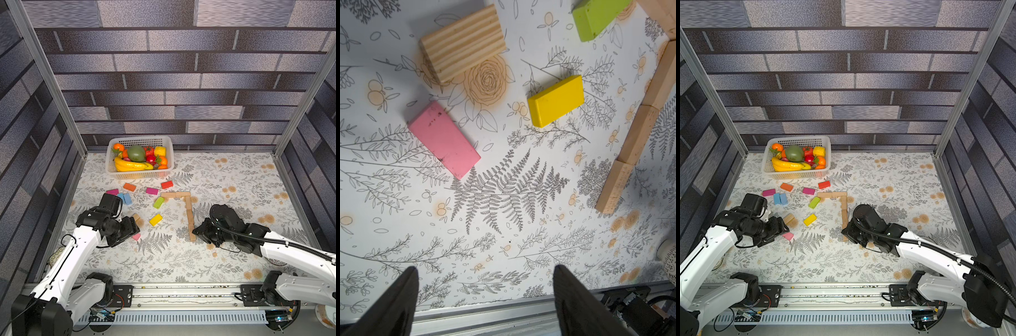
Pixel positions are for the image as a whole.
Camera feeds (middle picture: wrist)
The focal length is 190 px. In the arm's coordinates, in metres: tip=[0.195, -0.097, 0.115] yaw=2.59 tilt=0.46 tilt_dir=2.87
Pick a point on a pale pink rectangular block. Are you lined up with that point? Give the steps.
Pale pink rectangular block: at (443, 139)
Spot straight below the gripper: (438, 189)
Gap right in the picture ≈ 0.005 m
Gap up in the picture ≈ 0.048 m
Picture right, in the arm's axes = (cos(yaw), sin(yaw)) = (cos(2.59), sin(2.59)) = (-0.852, 0.524)
Picture up, in the arm's axes = (-sin(yaw), cos(yaw)) = (-0.524, -0.852)
Move = gap right · picture right + gap up · picture up = 0.005 · (-0.852, 0.524) + 0.048 · (-0.524, -0.852) = (-0.029, -0.038) m
New position = tip + move = (0.195, -0.097) + (-0.029, -0.038) = (0.166, -0.135) m
Distance to move = √((-0.029)² + (-0.038)²) = 0.048 m
Lined up (within 0.02 m)? 0.048 ≥ 0.02, so no
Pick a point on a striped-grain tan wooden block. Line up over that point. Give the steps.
Striped-grain tan wooden block: at (463, 42)
Spot straight below the gripper: (438, 189)
Gap right in the picture ≈ 0.022 m
Gap up in the picture ≈ 0.112 m
Picture right, in the arm's axes = (cos(yaw), sin(yaw)) = (cos(2.59), sin(2.59)) = (-0.852, 0.524)
Picture up, in the arm's axes = (-sin(yaw), cos(yaw)) = (-0.524, -0.852)
Move = gap right · picture right + gap up · picture up = 0.022 · (-0.852, 0.524) + 0.112 · (-0.524, -0.852) = (-0.077, -0.084) m
New position = tip + move = (0.195, -0.097) + (-0.077, -0.084) = (0.118, -0.181) m
Distance to move = √((-0.077)² + (-0.084)²) = 0.114 m
Lined up before moving (within 0.02 m)? 0.114 ≥ 0.02, so no
